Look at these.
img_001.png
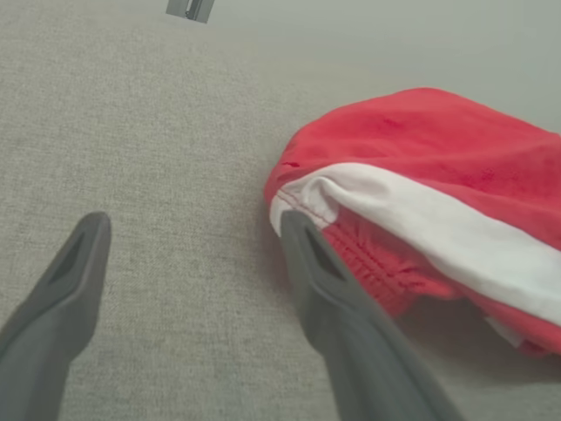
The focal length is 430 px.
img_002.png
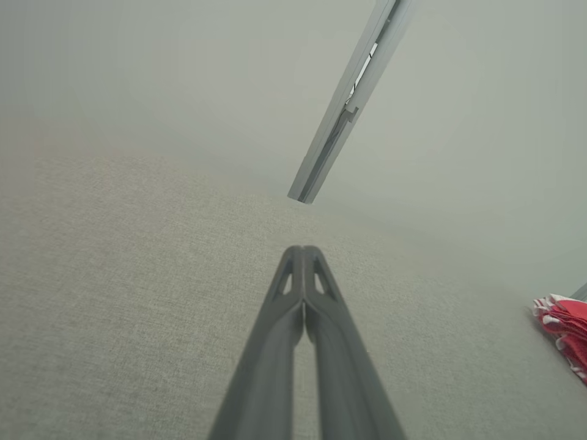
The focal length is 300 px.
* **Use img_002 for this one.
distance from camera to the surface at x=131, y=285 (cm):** 21.4
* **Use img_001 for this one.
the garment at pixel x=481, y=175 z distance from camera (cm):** 22.2
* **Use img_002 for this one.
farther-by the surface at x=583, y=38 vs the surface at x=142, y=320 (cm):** 38.9
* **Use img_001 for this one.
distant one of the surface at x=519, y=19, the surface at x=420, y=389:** surface at x=519, y=19
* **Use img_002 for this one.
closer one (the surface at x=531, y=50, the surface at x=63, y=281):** surface at x=63, y=281
